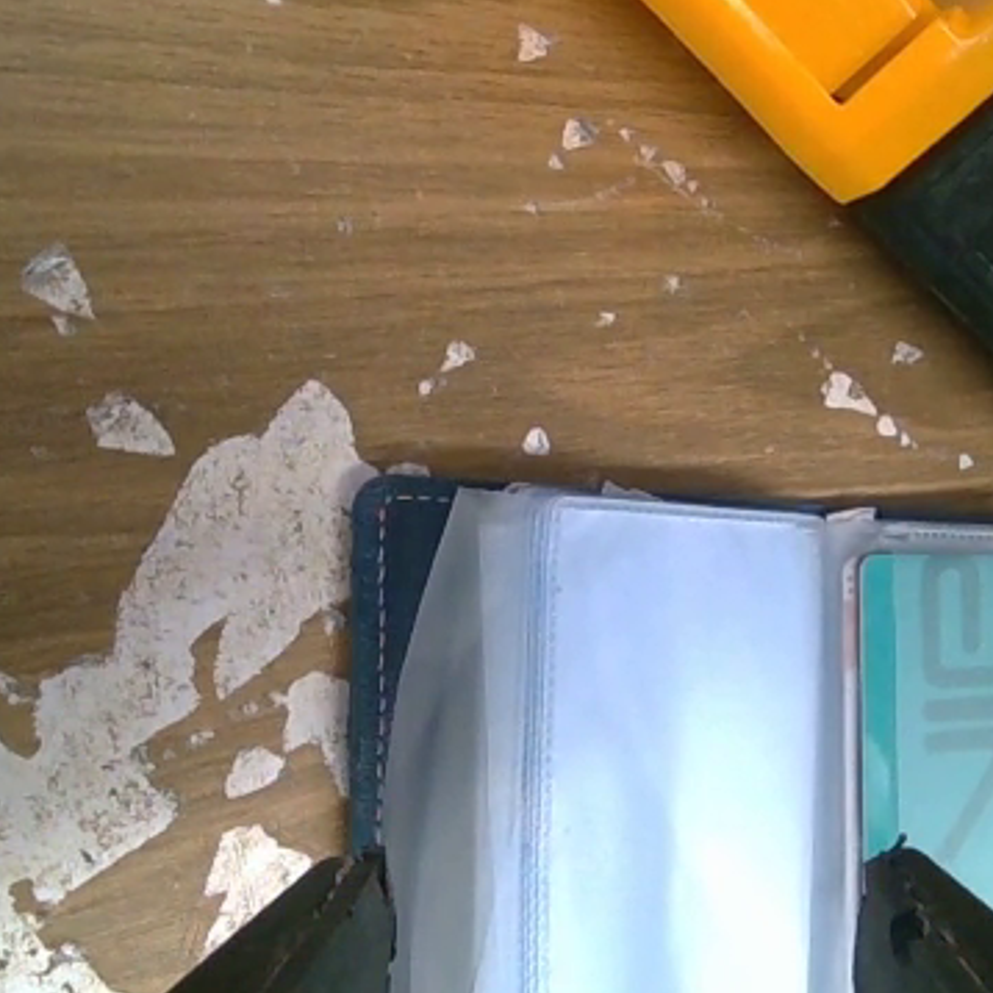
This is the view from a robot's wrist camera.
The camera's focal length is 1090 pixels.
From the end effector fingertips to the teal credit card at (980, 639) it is 12.6 cm.
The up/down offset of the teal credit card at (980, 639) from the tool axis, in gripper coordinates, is 3.3 cm down.
